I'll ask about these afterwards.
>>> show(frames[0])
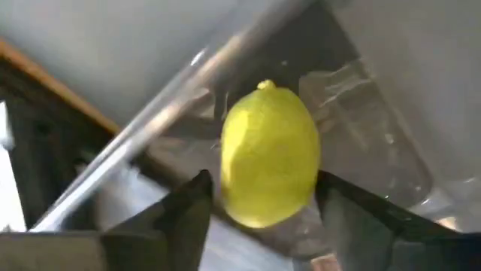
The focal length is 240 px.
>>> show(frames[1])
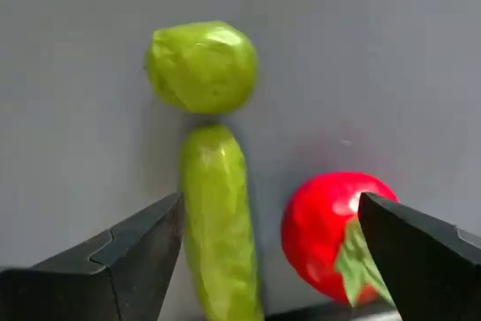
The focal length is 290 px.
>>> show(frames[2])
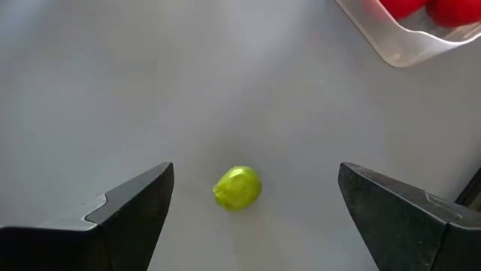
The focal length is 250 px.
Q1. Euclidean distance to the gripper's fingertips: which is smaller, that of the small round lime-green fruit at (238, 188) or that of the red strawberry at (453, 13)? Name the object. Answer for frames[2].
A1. the small round lime-green fruit

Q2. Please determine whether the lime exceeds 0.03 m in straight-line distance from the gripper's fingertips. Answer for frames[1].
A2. yes

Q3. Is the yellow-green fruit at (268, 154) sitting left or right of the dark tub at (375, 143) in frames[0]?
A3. left

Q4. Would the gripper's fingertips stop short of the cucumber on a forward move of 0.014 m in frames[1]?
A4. yes

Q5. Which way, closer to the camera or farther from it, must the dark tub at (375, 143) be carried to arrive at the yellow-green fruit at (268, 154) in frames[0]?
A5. closer

